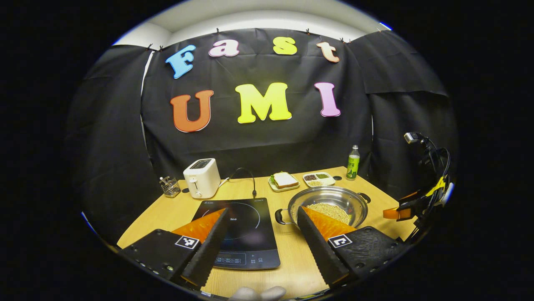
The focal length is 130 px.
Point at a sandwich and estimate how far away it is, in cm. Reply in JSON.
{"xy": [284, 180], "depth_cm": 63.3}
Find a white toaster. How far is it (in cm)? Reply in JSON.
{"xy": [202, 177], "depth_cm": 51.9}
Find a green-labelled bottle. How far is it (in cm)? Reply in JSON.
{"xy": [353, 163], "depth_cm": 54.6}
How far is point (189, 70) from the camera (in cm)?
62.8
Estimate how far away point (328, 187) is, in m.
0.433
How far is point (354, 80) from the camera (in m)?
0.710
